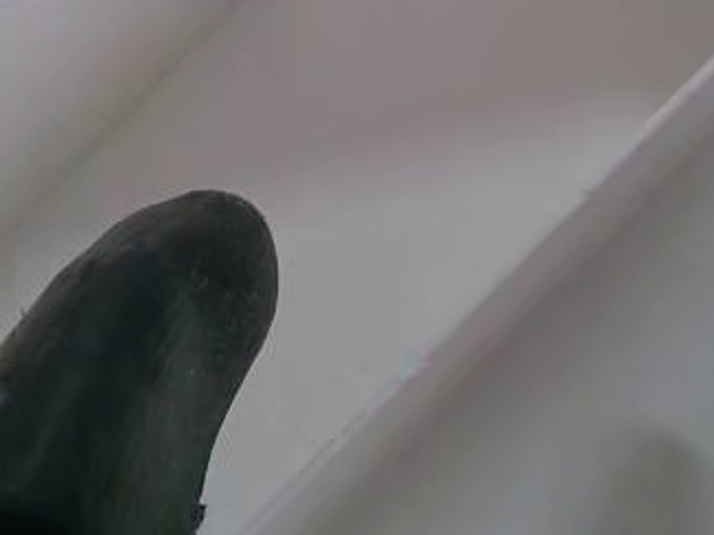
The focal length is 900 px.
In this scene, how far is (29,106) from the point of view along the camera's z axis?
189 millimetres

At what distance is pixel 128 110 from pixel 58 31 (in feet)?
0.076

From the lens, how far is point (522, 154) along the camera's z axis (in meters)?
0.150

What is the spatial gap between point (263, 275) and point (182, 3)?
0.108m

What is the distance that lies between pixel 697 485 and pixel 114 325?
8.5 centimetres

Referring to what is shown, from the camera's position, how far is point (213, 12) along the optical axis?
0.191 meters

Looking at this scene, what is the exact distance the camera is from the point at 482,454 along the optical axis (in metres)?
0.132

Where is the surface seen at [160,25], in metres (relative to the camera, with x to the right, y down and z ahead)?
(-0.041, -0.051, 0.190)

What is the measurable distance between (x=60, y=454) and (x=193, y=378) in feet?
0.064

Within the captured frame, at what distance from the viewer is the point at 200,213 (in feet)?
0.296

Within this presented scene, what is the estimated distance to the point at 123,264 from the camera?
7.7 centimetres

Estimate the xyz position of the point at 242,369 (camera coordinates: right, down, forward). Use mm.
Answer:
(-12, 11, 98)

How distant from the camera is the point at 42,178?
198 mm

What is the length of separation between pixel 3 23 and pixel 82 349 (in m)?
0.128

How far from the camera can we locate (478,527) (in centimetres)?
13.1

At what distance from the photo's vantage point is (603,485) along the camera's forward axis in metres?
0.125

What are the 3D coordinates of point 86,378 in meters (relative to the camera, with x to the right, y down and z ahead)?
(-0.019, 0.008, 0.067)
